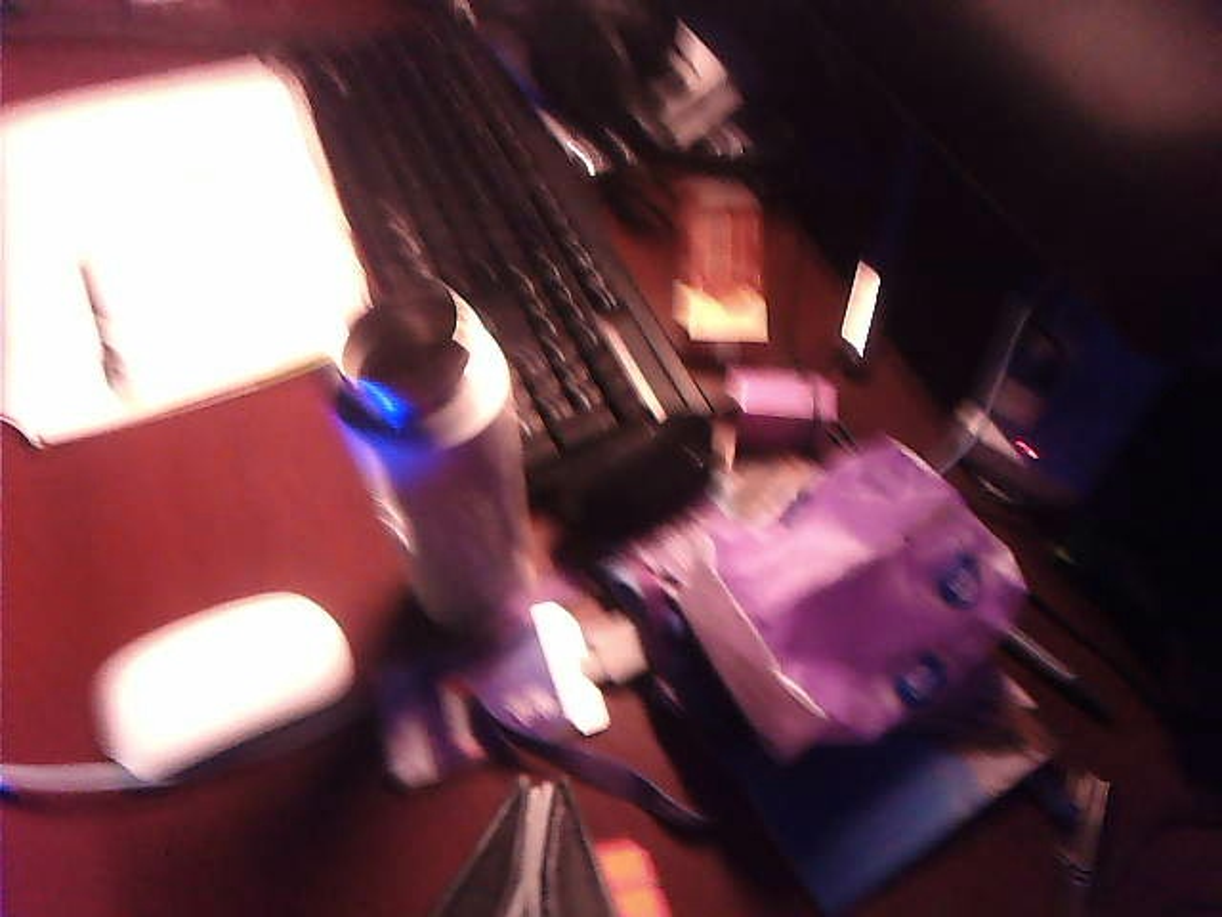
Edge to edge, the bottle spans 6cm.
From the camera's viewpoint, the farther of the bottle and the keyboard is the keyboard.
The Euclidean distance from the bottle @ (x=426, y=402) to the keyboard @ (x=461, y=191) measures 34cm.
